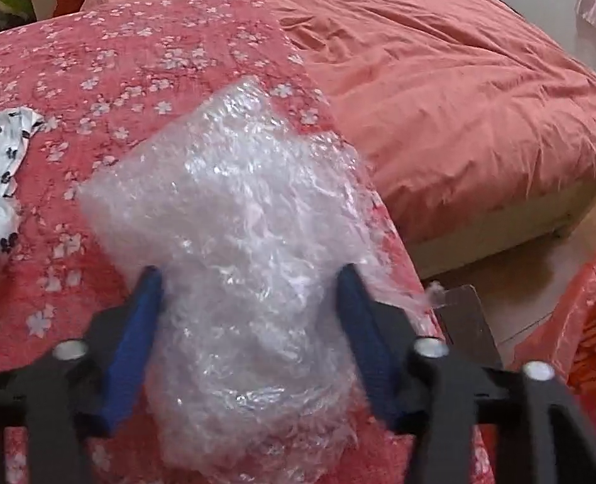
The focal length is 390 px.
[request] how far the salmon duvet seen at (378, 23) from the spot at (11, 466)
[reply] The distance is about 0.962 metres.
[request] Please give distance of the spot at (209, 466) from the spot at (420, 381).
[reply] Somewhere around 0.060 metres.
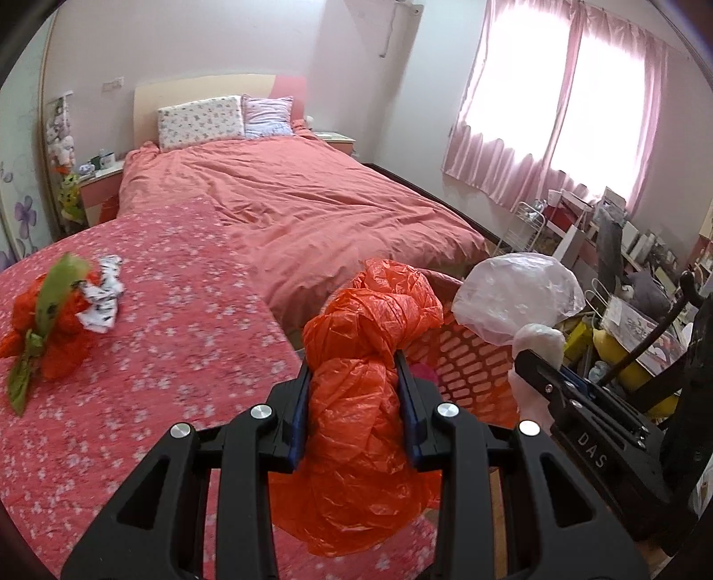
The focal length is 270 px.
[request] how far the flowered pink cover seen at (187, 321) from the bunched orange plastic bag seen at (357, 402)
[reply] The distance is about 0.216 metres.
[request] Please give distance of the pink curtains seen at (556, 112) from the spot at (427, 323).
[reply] Somewhere around 2.384 metres.
